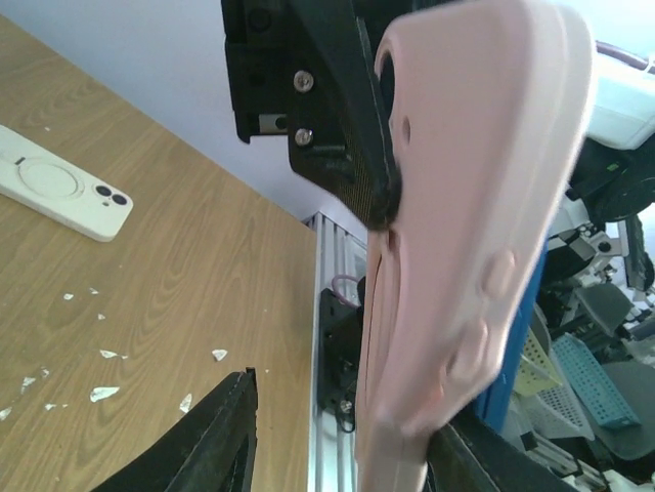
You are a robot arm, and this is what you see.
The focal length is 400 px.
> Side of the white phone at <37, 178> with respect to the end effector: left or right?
left
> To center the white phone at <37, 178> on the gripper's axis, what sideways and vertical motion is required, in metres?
0.280 m to the left, 0.031 m down
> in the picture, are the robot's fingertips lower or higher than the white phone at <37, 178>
lower
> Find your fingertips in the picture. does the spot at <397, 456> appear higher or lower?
lower
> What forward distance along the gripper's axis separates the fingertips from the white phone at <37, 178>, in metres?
0.305 m
